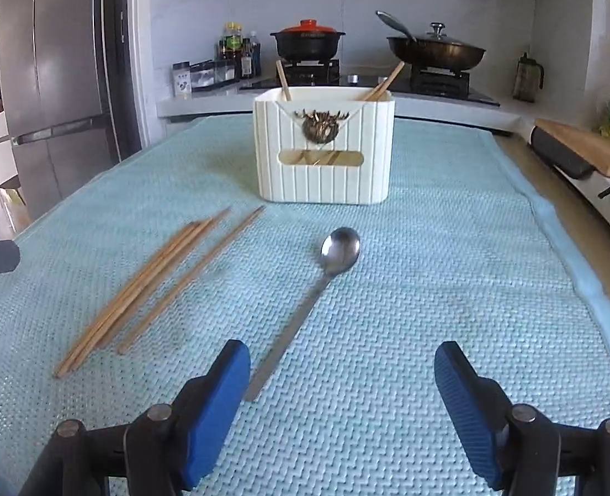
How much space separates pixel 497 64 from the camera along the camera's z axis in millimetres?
1053

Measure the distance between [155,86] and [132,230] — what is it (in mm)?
735

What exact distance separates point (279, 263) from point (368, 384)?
149 millimetres

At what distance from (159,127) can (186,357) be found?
3.065 feet

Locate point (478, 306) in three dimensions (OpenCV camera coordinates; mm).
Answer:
(139, 48, 245)

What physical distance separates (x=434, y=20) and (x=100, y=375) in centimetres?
144.5

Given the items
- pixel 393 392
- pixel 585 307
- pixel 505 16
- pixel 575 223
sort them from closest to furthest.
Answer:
pixel 393 392
pixel 585 307
pixel 575 223
pixel 505 16

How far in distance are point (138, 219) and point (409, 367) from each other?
0.368 m

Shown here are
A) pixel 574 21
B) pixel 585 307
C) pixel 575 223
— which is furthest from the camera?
pixel 574 21

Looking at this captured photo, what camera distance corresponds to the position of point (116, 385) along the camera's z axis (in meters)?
0.197

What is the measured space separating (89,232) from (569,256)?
0.594m

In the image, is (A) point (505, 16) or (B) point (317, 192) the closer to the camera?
(B) point (317, 192)

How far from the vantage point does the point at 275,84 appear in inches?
37.99

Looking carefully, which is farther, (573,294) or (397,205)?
(397,205)

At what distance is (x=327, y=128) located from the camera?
352 millimetres

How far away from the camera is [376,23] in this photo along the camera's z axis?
43.91 inches

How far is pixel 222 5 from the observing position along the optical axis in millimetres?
1103

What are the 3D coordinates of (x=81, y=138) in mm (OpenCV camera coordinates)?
(-818, -390, 986)

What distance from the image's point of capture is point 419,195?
16.58 inches

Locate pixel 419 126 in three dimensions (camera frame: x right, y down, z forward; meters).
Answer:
(0.259, -0.282, 0.718)

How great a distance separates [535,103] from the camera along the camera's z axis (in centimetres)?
97.0

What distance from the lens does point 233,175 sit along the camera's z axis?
50.4 cm

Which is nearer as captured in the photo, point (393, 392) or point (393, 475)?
point (393, 475)
